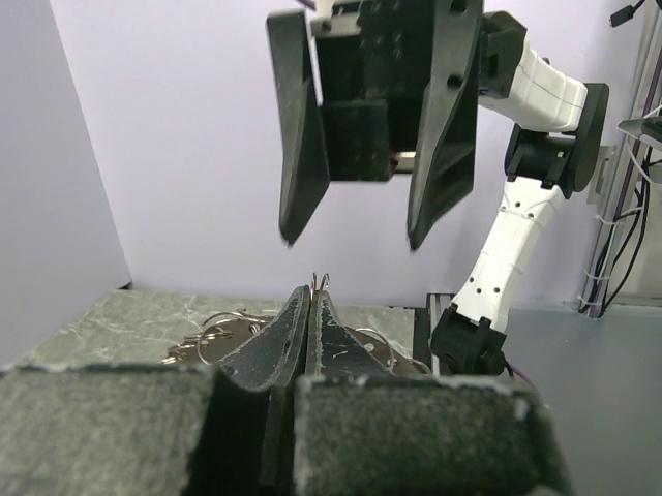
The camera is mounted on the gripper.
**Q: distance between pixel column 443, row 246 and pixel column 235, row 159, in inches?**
My estimate is 17.6 inches.

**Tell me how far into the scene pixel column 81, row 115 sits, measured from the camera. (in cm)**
Its depth is about 82.1 centimeters.

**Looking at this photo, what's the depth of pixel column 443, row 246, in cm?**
The depth is 80.1 centimeters.

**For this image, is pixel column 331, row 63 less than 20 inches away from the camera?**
Yes.

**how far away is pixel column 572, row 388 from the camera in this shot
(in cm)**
Pixel column 572, row 388 sits about 59.6 centimeters away.

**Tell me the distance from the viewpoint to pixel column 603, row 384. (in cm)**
Approximately 59.6 centimeters.

